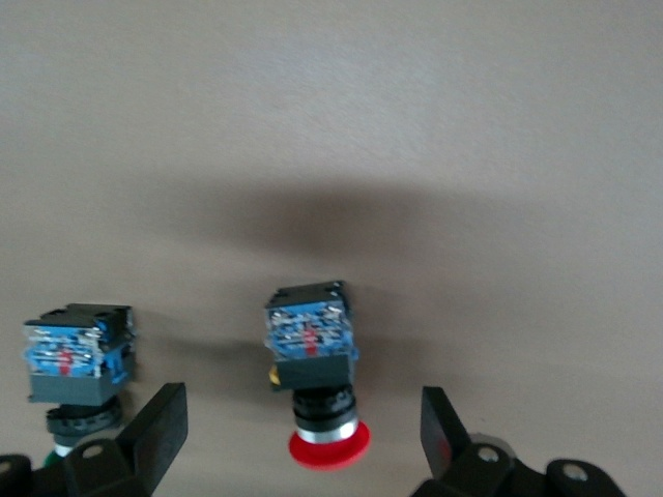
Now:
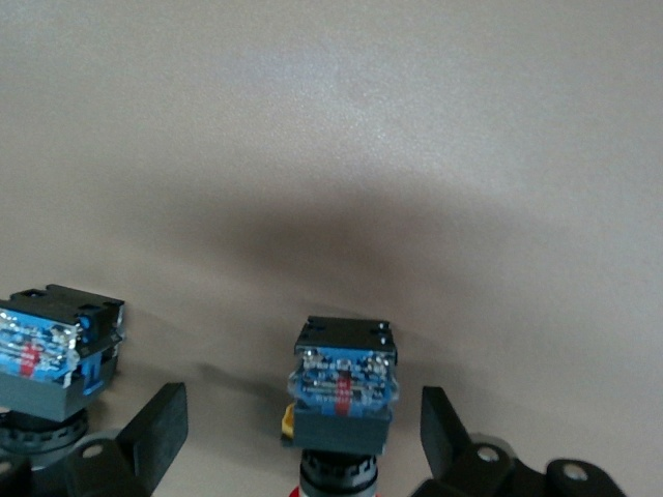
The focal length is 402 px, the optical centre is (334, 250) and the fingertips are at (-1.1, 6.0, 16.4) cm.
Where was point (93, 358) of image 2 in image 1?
[115, 354]
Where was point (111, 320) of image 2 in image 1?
[122, 322]
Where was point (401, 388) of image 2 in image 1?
[355, 328]
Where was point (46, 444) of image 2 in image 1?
[92, 426]
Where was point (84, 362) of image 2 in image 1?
[108, 358]
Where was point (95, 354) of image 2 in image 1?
[115, 350]
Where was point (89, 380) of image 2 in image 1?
[115, 371]
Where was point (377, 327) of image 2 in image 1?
[332, 286]
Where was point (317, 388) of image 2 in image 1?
[288, 340]
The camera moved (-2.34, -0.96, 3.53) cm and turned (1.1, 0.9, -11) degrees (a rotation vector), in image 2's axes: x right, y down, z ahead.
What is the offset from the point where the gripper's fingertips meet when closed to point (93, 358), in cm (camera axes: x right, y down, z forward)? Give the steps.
Same point in image 1: (115, 354)
Lens distortion: small
With the camera's turn undone = (115, 354) rotated by (-1.1, -0.9, 11) degrees = (89, 318)
Disparity in y = 318 - 358 = -40 px
Pixels from centre = 318 - 250 = 68 px
Depth = (focal length × move down - pixels from centre × move ahead) / disparity = (402 × (-0.96) - 68 × 3.53) / (-40) = (-385.92 - 240.04) / (-40) = -625.96 / (-40) = 15.6 cm
Right of the camera = (x - centre x) × depth / focal length = (93 - 334) × 15.6 / 402 = -9.4 cm
Down from the camera = (y - centre y) × depth / focal length = (358 - 250) × 15.6 / 402 = 4.2 cm
Offset = (right, down, depth) - fingertips = (-9.4, 4.2, 15.6) - (-1.1, 6.0, 16.4) = (-8.3, -1.8, -0.8) cm
Between the fingers? no
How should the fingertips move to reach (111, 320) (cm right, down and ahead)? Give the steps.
Same point in image 1: (122, 322)
Lens distortion: small
With the camera's turn undone = (122, 322) rotated by (-1.1, -0.9, 11) degrees = (103, 288)
Disparity in y = 288 - 320 = -32 px
Pixels from centre = 288 - 250 = 38 px
Depth = (focal length × move down - pixels from centre × move ahead) / disparity = (402 × (-0.96) - 38 × 3.53) / (-32) = (-385.92 - 134.14) / (-32) = -520.06 / (-32) = 16.3 cm
Right of the camera = (x - centre x) × depth / focal length = (111 - 334) × 16.3 / 402 = -9.0 cm
Down from the camera = (y - centre y) × depth / focal length = (320 - 250) × 16.3 / 402 = 2.8 cm
Offset = (right, down, depth) - fingertips = (-9.0, 2.8, 16.3) - (-1.1, 6.0, 16.4) = (-7.9, -3.2, -0.1) cm
Between the fingers? no
